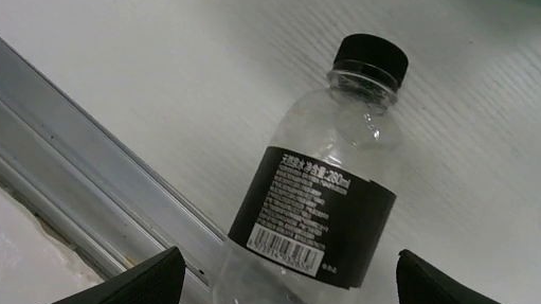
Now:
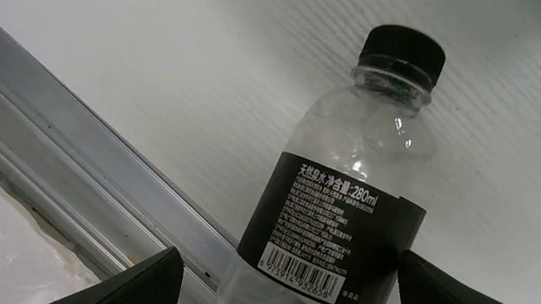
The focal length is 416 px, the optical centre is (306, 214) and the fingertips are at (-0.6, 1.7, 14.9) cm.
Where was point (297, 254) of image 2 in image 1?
[281, 232]
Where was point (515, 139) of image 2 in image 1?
[475, 134]
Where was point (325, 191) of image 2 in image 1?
[304, 176]
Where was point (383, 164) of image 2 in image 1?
[355, 152]
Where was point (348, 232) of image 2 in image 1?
[326, 211]
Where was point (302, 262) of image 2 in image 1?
[285, 239]
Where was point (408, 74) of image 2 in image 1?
[376, 76]
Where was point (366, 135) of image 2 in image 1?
[339, 127]
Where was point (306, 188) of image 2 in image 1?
[287, 174]
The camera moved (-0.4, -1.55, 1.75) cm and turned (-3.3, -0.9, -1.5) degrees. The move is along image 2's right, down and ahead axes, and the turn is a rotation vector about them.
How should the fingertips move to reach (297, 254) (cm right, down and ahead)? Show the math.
Match in image 1: (281, 232)
Lens distortion: small
Corrected for the turn = (281, 232) rotated by (3.3, 0.9, 1.5) degrees = (287, 207)
Disparity in y = 207 - 254 = -47 px
Pixels from centre = 207 - 214 = -7 px
Depth = (focal length · move down - pixels from centre · move ahead) / disparity = (416 · (-1.55) - (-7) · 1.75) / (-47) = (-644.8 - (-12.25)) / (-47) = -632.55 / (-47) = 13.5 cm
Right of the camera = (x - centre x) · depth / focal length = (297 - 306) · 13.5 / 416 = -0.3 cm
Down from the camera = (y - centre y) · depth / focal length = (254 - 214) · 13.5 / 416 = 1.3 cm
Offset = (right, down, depth) - fingertips = (-0.3, 1.3, 13.5) - (-0.6, 1.7, 14.9) = (0.3, -0.4, -1.4) cm
Is that point where the fingertips would close? maybe
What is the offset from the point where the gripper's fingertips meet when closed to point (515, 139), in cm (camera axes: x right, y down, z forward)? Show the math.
Match in image 1: (475, 134)
Lens distortion: small
Corrected for the turn = (475, 134) rotated by (3.3, 0.9, 1.5) degrees = (487, 113)
Disparity in x = 487 - 515 = -28 px
Pixels from centre = 487 - 306 = 181 px
Depth = (focal length · move right - pixels from centre · move ahead) / disparity = (416 · (-0.4) - 181 · 1.75) / (-28) = (-166.4 - 316.75) / (-28) = -483.15 / (-28) = 17.3 cm
Right of the camera = (x - centre x) · depth / focal length = (515 - 306) · 17.3 / 416 = 8.7 cm
Down from the camera = (y - centre y) · depth / focal length = (139 - 214) · 17.3 / 416 = -3.1 cm
Offset = (right, down, depth) - fingertips = (8.7, -3.1, 17.3) - (-0.6, 1.7, 14.9) = (9.3, -4.8, 2.4) cm
Is that point where the fingertips would close? no
